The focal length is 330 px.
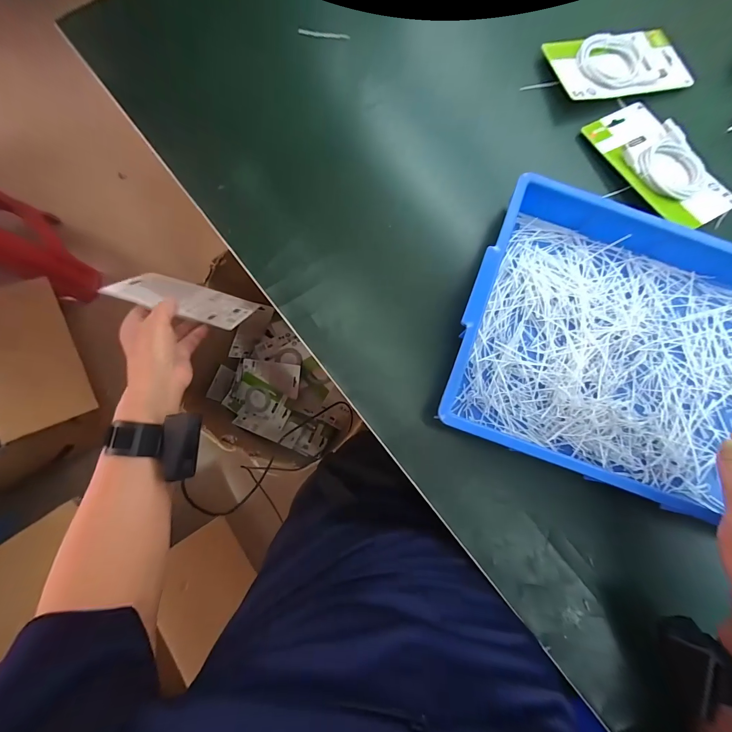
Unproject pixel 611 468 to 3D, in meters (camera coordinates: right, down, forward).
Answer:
(0.254, 0.106, 0.338)

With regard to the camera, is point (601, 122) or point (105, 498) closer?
point (105, 498)

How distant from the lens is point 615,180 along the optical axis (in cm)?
39.6

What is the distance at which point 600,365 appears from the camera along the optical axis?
1.141ft

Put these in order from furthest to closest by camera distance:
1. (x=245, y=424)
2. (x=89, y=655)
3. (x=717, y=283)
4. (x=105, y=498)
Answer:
(x=245, y=424) → (x=717, y=283) → (x=105, y=498) → (x=89, y=655)

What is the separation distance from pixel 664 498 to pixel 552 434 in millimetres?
103

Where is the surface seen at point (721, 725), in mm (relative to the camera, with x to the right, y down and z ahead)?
(280, 283, 258)

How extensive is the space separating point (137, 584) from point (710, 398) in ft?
2.018

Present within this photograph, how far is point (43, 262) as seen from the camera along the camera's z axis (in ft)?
3.282

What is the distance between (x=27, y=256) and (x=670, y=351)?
4.880 ft

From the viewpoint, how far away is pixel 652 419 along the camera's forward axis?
0.339 meters

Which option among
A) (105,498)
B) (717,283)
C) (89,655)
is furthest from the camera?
(717,283)

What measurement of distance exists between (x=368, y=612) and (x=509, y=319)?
310 mm

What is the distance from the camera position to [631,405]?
34.4 cm

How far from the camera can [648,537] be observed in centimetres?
38.5

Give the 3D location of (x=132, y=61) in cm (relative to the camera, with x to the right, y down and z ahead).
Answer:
(-31.8, -41.5, 44.6)

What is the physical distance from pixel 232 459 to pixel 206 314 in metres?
0.816

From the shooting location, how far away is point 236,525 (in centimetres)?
108.7

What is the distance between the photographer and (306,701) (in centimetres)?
16.5

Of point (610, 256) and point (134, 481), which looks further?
point (610, 256)

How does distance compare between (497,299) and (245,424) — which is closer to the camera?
(497,299)

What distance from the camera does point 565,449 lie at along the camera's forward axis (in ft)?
1.105

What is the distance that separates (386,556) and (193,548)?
696 millimetres
